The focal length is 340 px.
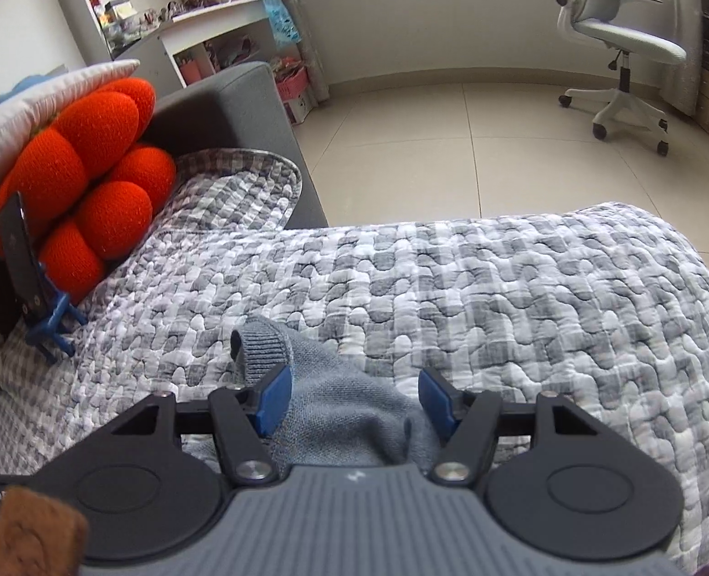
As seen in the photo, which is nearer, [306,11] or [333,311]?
[333,311]

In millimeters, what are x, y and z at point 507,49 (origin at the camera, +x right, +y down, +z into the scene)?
(811, -1264, 1333)

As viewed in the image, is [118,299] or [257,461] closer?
[257,461]

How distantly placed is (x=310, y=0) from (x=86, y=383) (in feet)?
6.406

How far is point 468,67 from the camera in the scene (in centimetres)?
147.7

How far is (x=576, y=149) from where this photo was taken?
3.123 ft

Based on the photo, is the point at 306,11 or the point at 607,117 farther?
the point at 306,11

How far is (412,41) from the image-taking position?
143.5cm

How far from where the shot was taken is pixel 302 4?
1330 mm

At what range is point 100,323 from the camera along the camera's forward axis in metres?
0.293

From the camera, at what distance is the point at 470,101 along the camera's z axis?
134.7 centimetres

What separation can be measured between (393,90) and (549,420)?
1918mm

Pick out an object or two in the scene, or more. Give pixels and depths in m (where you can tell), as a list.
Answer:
- white office chair (624,66)
- garment (341,398)
- orange knitted cushion (90,170): 0.333 m
- blue stand (59,310)
- ribbed cuff (259,348): 0.160 m

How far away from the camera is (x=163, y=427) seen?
2.65 inches

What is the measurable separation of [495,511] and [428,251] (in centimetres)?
22.5

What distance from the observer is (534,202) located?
82.8 cm

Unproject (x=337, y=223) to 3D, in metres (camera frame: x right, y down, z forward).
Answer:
(-0.048, -0.186, 0.969)

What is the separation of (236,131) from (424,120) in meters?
1.078
